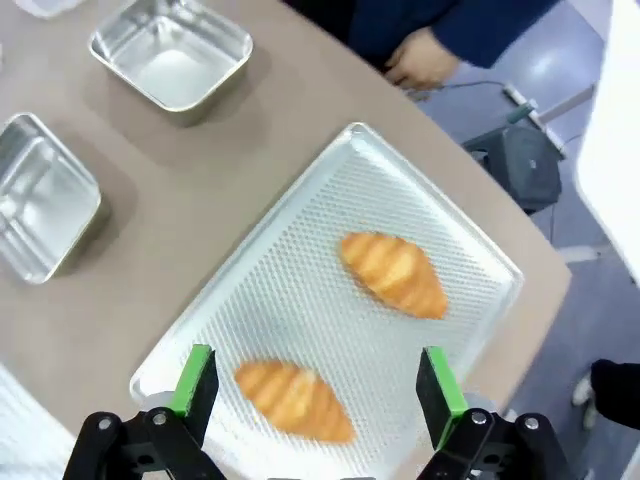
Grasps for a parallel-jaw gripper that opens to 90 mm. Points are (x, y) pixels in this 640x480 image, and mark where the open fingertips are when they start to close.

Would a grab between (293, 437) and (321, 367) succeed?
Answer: Yes

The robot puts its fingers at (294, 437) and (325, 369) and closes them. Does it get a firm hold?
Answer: Yes

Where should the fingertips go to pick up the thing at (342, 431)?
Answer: [[284, 437], [313, 362]]

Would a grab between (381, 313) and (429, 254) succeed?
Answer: Yes

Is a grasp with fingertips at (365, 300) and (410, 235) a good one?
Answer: Yes

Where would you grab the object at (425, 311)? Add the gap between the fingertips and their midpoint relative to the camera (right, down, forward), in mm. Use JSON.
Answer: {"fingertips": [[371, 305], [415, 239]], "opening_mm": 90, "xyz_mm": [79, 26, 388]}

